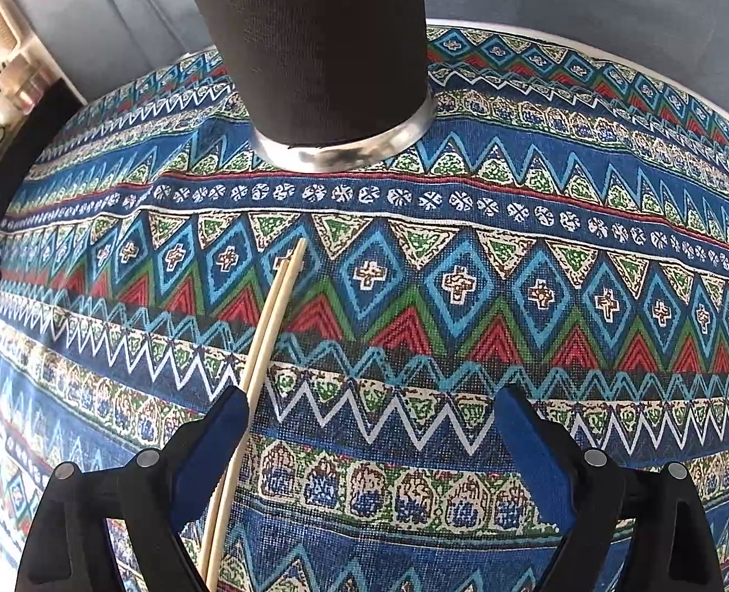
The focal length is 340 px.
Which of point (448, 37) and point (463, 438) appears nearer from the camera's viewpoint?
point (463, 438)

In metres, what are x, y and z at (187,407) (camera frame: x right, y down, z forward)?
(-0.080, 0.050, 0.130)

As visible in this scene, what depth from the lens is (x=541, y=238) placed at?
0.14m

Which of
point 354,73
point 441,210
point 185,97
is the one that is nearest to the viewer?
point 354,73

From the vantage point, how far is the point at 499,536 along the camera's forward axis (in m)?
0.10

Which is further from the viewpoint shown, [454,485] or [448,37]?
[448,37]

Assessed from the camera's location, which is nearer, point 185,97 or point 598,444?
point 598,444

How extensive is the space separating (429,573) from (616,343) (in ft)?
0.41

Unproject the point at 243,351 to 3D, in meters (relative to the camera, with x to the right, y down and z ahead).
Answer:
(-0.052, 0.024, 0.136)

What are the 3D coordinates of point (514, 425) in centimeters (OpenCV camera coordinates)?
(4.7, 4.1, 9.3)

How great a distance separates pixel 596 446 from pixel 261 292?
0.16m

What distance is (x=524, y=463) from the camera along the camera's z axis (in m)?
0.08

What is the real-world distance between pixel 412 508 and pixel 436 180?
146 mm

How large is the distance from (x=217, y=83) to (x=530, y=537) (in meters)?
0.36

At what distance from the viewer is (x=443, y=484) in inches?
4.25

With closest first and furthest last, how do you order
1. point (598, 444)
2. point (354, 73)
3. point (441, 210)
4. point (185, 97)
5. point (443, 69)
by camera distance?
1. point (598, 444)
2. point (354, 73)
3. point (441, 210)
4. point (443, 69)
5. point (185, 97)

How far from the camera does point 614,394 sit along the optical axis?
4.25 inches

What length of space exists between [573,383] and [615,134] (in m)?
0.17

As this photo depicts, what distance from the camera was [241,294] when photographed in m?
0.15

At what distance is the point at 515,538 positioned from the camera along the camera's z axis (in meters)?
0.09

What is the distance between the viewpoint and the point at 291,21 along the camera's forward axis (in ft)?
0.31

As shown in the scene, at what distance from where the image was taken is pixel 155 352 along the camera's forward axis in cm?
14.2

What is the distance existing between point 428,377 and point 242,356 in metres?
0.08
